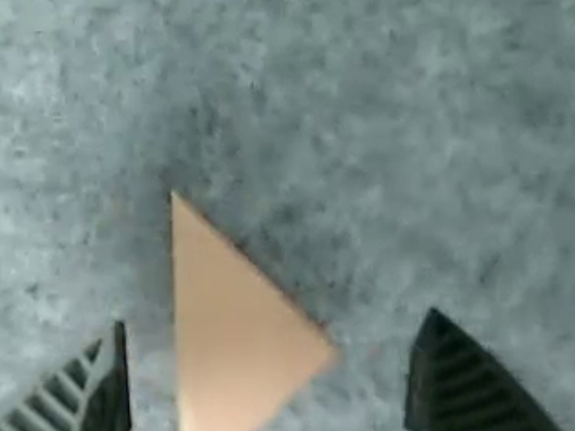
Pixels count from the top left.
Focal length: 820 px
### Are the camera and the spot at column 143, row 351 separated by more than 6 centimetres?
yep

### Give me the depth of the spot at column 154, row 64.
Looks like 11.9 centimetres.

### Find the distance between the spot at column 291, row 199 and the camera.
12.9 centimetres.

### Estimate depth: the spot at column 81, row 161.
Depth: 12.0 centimetres.

